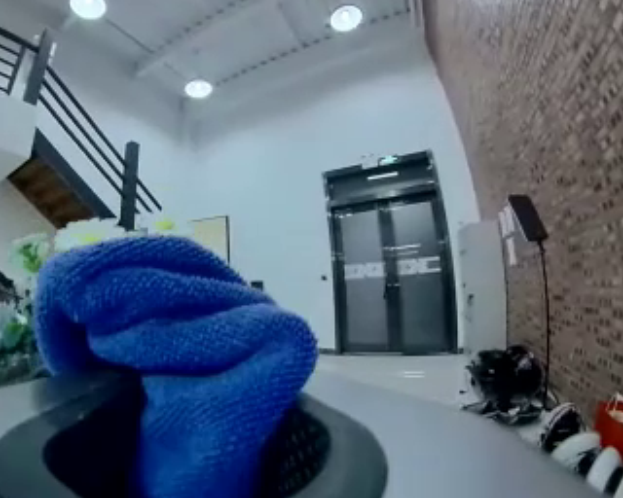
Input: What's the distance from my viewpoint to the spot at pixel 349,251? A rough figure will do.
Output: 527 cm
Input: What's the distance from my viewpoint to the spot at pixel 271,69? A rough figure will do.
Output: 566 cm
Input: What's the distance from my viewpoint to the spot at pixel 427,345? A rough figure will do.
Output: 484 cm
